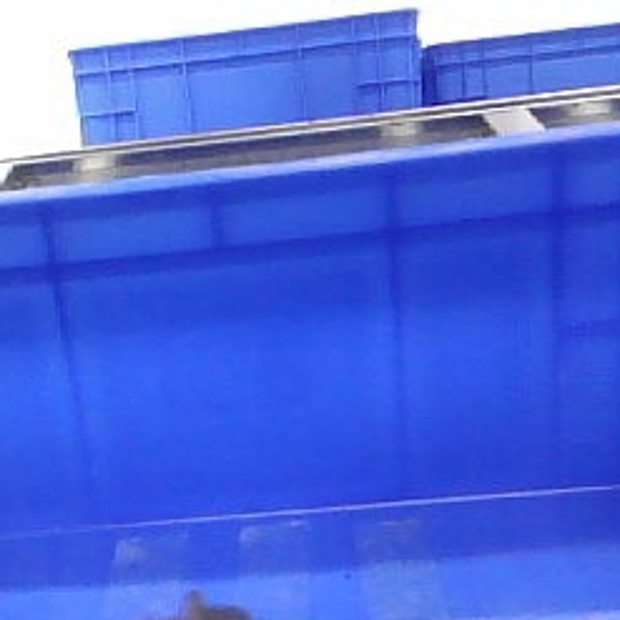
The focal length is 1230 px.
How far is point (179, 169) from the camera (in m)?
1.178
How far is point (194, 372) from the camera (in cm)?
52.6
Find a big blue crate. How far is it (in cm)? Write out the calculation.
Location: (335, 66)
Edges: (78, 99), (417, 58)
Span in the image = √((417 − 78)² + (99 − 58)²) = 341 px
True span ≈ 42.4 cm
Depth = focal length × true span / span in the image = 1230 × 42.4 / 341 = 152.9 cm
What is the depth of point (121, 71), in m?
1.546
